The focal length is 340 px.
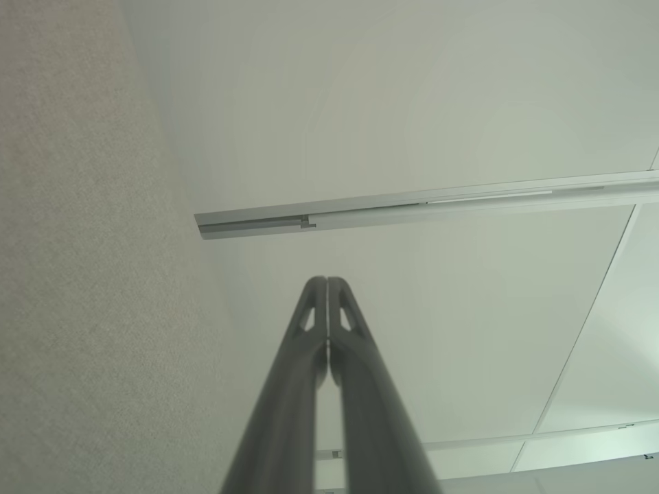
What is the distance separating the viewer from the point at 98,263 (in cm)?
21.7

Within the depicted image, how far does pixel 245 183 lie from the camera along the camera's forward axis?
0.70 meters

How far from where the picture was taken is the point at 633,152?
69.7 centimetres

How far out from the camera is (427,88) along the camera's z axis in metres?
0.62

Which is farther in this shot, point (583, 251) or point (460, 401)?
point (460, 401)

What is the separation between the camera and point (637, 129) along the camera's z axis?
670 mm

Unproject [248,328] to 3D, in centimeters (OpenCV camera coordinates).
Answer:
(-21.8, 22.1, 90.4)

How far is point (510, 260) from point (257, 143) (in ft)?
2.16

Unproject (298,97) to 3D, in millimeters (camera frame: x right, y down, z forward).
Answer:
(-55, -270, 618)

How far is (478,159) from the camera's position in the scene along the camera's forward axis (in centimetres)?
69.6

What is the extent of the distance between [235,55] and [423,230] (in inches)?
20.13

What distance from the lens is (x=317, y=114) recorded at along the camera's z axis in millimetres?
636

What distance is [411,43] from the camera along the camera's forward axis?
0.58m

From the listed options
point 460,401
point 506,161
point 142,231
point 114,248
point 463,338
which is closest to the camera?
point 114,248

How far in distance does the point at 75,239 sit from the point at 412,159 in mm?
611

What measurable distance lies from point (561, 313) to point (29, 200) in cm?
113.7

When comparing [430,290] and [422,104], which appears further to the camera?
[430,290]

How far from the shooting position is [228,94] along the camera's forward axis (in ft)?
1.99

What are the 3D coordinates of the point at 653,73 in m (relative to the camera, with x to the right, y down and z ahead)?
(0.613, -0.330, 0.615)

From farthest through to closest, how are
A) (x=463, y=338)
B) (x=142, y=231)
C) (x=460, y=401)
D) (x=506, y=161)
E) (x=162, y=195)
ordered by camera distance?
(x=460, y=401) → (x=463, y=338) → (x=506, y=161) → (x=162, y=195) → (x=142, y=231)

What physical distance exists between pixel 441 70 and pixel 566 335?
865mm

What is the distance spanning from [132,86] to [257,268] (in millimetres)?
550

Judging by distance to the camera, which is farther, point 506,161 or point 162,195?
point 506,161
